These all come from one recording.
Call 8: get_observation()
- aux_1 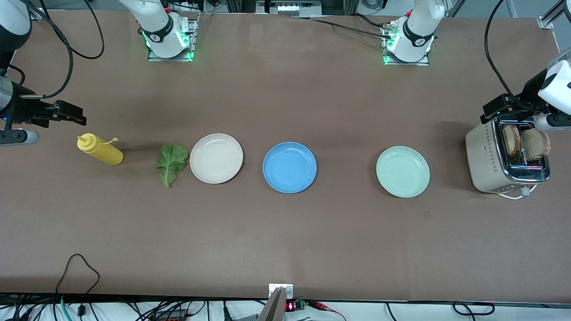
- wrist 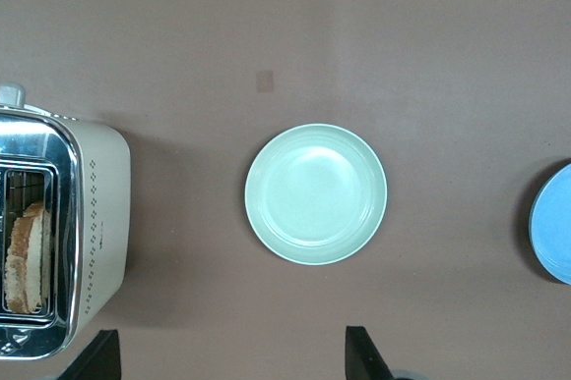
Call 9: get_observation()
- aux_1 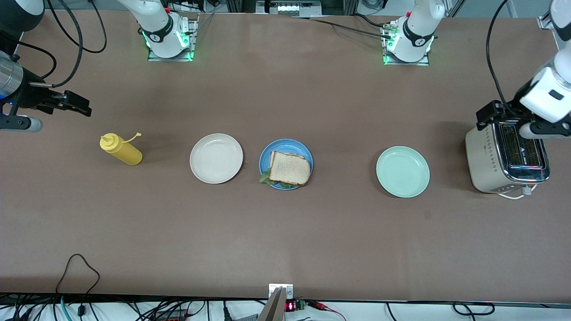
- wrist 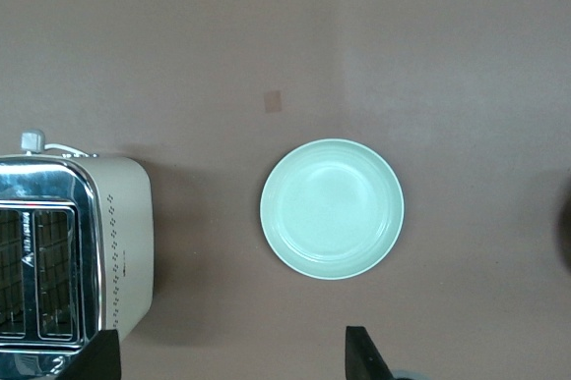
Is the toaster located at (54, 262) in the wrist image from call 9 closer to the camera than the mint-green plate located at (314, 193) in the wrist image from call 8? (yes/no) yes
